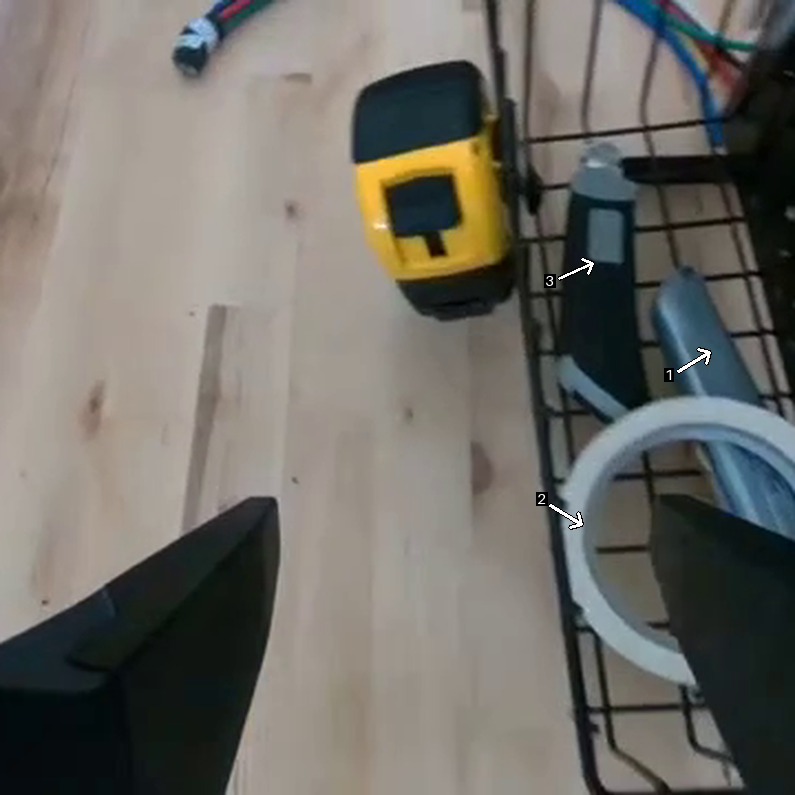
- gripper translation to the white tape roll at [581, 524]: 5.6 cm right, 7.8 cm down, 13.2 cm forward
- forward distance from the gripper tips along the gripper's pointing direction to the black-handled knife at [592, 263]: 20.9 cm
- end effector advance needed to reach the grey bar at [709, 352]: 18.3 cm
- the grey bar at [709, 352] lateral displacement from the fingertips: 11.6 cm right
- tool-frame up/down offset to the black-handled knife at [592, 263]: 0.3 cm up
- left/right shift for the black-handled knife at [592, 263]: 7.2 cm right
